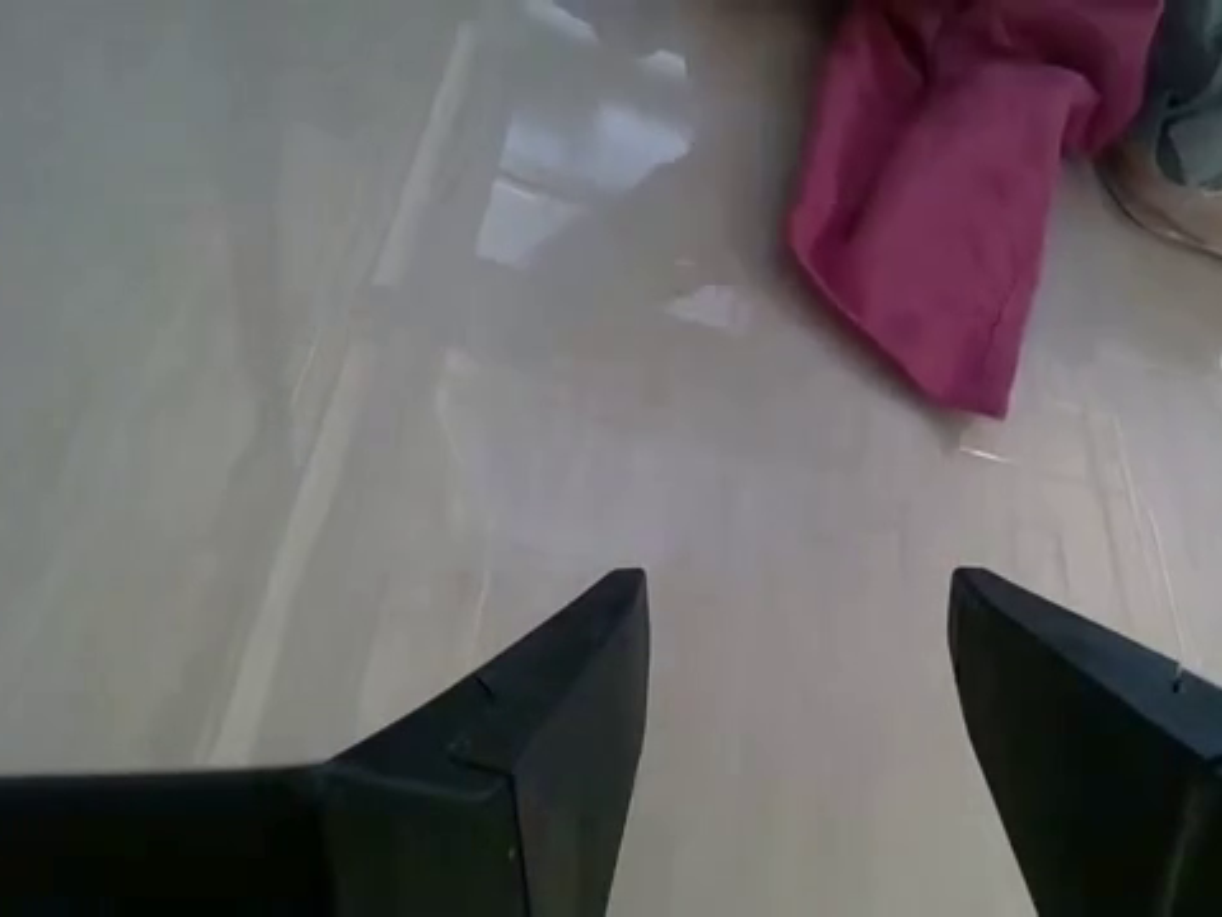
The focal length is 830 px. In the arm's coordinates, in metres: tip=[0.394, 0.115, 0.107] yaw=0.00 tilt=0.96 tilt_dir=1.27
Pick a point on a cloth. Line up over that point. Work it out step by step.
Cloth: pixel (973, 87)
Going straight down, the gripper lands at: (591, 758)
Gap right in the picture: about 0.129 m
Gap up in the picture: about 0.273 m
Picture right, in the arm's axes = (cos(yaw), sin(yaw)) = (cos(0.00), sin(0.00)) = (1.000, 0.000)
Picture up, in the arm's axes = (-sin(yaw), cos(yaw)) = (0.000, 1.000)
Move = gap right * picture right + gap up * picture up = 0.129 * (1.000, 0.000) + 0.273 * (0.000, 1.000) = (0.129, 0.273) m
Goal = tip + move = (0.394, 0.115) + (0.129, 0.273) = (0.523, 0.388) m
Distance to move = sqrt(0.129^2 + 0.273^2) = 0.302 m
Lined up to begin with (within 0.02 m)? 0.302 >= 0.02, so no
